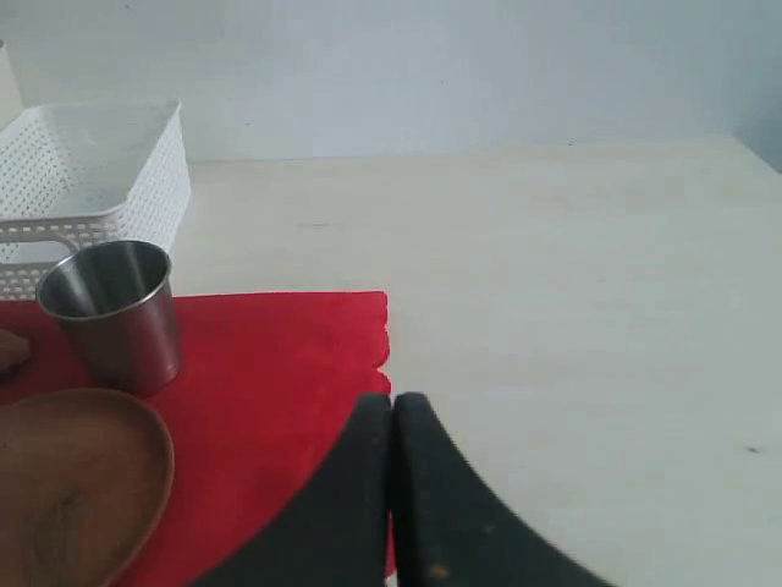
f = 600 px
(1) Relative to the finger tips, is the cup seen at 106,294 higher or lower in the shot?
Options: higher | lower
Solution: higher
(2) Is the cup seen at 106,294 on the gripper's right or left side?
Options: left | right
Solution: left
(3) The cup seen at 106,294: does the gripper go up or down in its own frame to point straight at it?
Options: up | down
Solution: down
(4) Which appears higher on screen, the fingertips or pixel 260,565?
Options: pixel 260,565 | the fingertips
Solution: the fingertips
